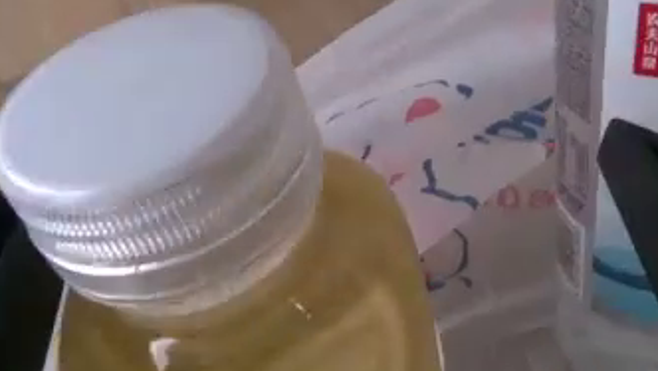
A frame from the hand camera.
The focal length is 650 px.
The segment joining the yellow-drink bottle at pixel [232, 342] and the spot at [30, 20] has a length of 0.478 meters.
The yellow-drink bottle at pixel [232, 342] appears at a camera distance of 0.088 meters.
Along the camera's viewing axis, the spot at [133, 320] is 0.086 meters out.
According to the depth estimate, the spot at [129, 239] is 0.073 meters from the camera.
